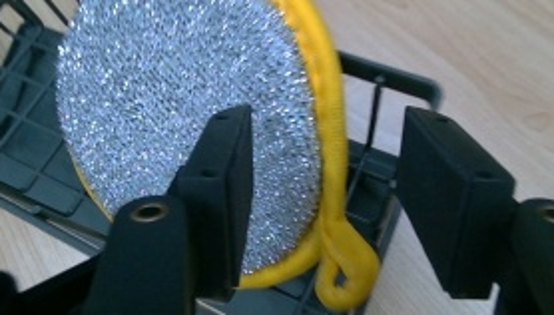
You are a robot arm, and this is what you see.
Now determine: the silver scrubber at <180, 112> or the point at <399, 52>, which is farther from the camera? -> point at <399, 52>
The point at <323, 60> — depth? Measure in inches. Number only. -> 4.8
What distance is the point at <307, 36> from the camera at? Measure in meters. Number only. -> 0.122
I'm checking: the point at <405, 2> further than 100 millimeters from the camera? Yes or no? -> yes
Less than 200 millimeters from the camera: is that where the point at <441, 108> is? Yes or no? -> no
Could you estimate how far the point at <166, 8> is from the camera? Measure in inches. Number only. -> 5.2
